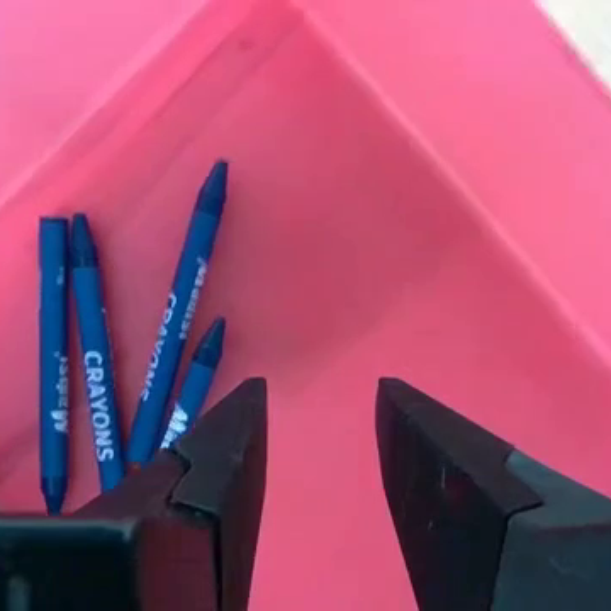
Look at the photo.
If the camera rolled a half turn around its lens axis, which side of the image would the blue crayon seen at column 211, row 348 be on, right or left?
right
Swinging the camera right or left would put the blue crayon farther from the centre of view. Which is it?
right
